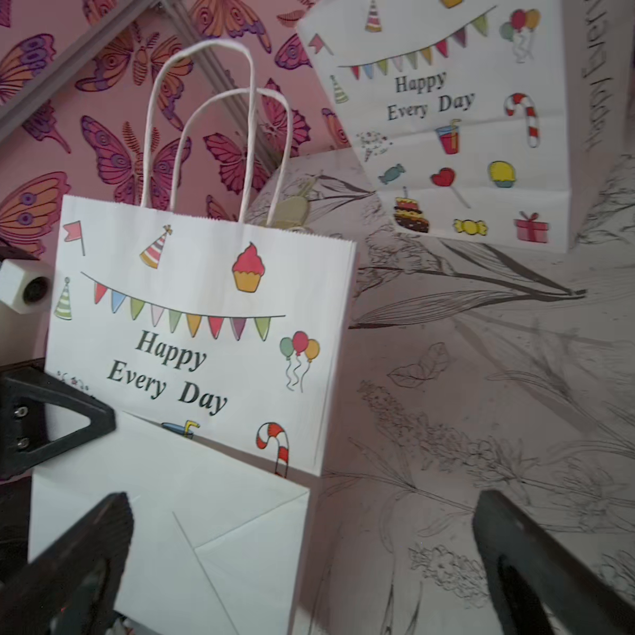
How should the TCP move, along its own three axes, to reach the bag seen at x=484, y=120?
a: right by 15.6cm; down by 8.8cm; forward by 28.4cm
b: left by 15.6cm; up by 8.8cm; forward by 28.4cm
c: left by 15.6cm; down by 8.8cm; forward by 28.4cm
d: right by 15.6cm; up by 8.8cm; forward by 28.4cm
d
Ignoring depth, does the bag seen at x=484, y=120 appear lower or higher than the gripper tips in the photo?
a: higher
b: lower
a
